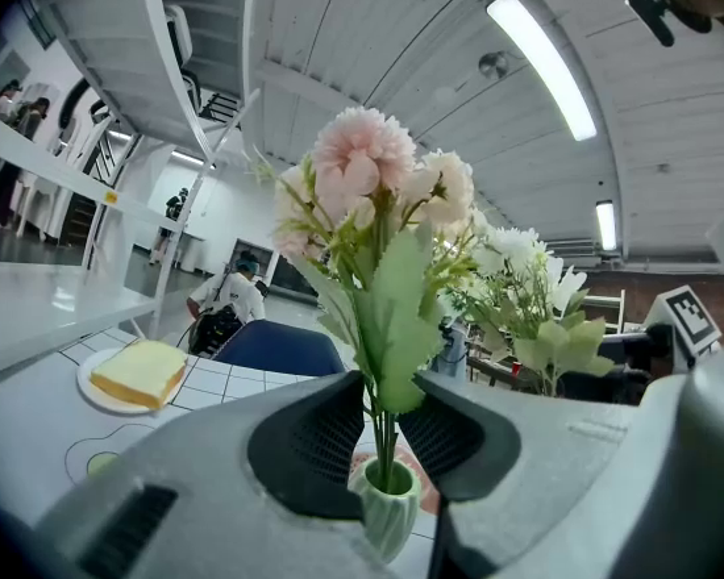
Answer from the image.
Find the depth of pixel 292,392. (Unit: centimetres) 8.0cm from the camera.
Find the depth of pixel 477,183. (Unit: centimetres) 233.7cm from the camera.
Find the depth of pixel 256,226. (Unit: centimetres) 413.7cm from the camera.
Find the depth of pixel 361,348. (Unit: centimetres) 10.0cm from the camera.
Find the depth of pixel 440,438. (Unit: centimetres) 7.5cm from the camera.
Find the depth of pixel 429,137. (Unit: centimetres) 186.8cm from the camera.
